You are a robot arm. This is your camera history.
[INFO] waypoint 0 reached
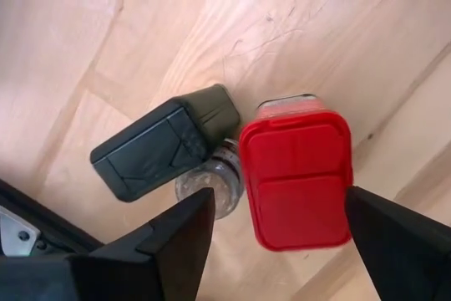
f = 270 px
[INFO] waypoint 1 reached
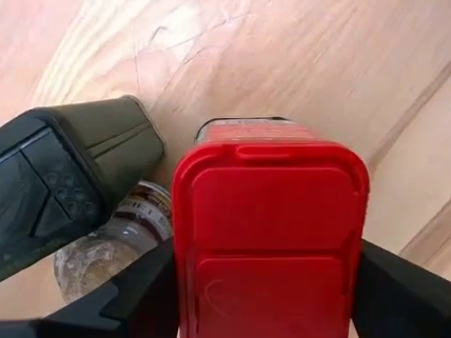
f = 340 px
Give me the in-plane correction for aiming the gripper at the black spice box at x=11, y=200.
5.9 centimetres left, 2.7 centimetres up
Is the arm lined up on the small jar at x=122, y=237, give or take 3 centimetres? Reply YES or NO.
NO
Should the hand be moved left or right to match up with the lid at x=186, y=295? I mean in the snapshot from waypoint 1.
Left
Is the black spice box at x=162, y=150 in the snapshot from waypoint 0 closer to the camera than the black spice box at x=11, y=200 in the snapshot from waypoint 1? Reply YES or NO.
NO
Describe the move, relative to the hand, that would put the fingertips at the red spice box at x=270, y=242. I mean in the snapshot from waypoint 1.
0.1 centimetres right, 1.7 centimetres up, 2.4 centimetres back
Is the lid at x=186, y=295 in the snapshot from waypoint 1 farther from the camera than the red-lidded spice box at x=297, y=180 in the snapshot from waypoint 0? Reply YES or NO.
NO
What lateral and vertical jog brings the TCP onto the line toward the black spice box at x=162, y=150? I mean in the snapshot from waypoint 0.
4.9 centimetres left, 1.6 centimetres up
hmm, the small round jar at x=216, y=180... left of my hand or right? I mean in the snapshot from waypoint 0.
Left
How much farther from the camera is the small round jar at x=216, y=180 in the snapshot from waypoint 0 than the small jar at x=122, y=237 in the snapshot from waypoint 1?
3.8 centimetres
